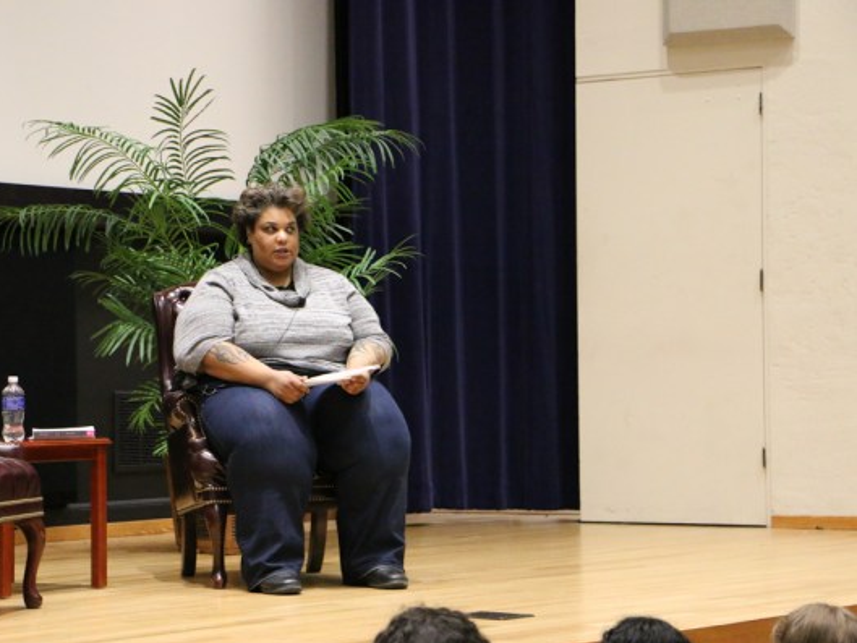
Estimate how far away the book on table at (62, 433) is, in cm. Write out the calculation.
Edge pixels: (31, 434), (95, 431)
Physical span: about 16.7 cm
Span in the image = sqrt((95 - 31)^2 + (434 - 431)^2) = 64 px
Focal length: about 2880 px
Distance from the camera = focal length * physical span / span in the image = 2880 * 16.7 / 64 = 751.5 cm
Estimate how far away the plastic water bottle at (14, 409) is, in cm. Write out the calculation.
Edge pixels: (13, 375), (13, 444)
Physical span: about 18.2 cm
Span in the image = 444 - 375 = 69 px
Distance from the camera = focal length * physical span / span in the image = 2880 * 18.2 / 69 = 759.7 cm
